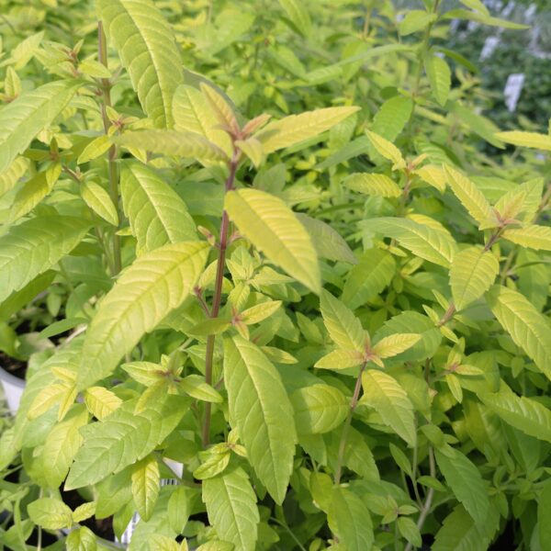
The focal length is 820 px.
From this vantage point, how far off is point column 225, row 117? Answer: Depth: 386 mm.
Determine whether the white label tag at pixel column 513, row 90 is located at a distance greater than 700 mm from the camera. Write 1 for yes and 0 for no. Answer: 1
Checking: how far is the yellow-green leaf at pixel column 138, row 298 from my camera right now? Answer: I'd estimate 359 mm.
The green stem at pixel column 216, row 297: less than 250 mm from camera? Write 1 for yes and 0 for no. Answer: 0
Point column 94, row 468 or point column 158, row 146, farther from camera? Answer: Point column 94, row 468 is the more distant one.
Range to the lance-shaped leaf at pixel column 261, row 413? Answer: I'd say 405 mm.
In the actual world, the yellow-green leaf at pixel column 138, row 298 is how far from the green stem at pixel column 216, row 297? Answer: Best guess: 64 mm.
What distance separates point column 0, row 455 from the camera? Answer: I'd estimate 544 mm.
